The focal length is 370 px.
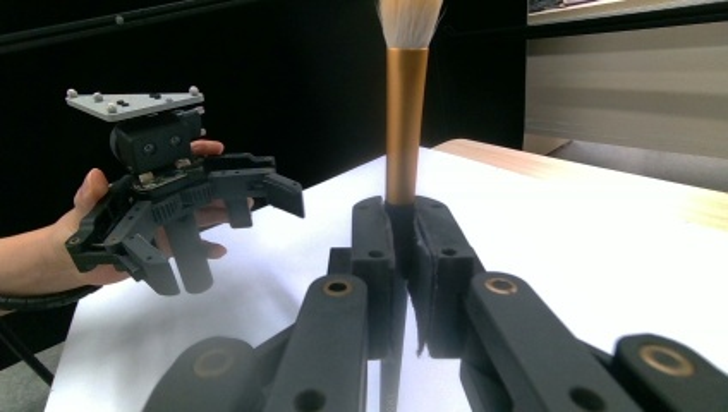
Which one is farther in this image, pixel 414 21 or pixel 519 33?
pixel 519 33

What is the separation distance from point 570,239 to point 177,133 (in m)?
0.324

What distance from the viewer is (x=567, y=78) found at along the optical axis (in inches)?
56.46

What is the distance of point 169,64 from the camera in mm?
1040

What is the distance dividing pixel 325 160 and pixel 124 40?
68.2 cm

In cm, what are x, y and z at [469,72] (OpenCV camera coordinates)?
(38.5, -48.0, 134.9)

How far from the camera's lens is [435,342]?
0.080 m

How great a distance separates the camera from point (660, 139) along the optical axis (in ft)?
4.146

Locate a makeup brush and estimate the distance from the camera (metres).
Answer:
(404, 129), 0.086 metres

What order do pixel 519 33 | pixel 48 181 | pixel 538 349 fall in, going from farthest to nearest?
pixel 519 33 > pixel 48 181 > pixel 538 349

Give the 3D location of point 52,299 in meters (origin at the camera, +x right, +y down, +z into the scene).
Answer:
(-0.263, 0.080, 0.314)

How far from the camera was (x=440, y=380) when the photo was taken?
0.758 ft

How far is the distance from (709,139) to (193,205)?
150.4cm

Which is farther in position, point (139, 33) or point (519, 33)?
point (519, 33)

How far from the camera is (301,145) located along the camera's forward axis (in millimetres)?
1297

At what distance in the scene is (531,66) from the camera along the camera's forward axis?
1.535 metres

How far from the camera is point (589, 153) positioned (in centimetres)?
157.4

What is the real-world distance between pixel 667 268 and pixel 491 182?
20.1 cm
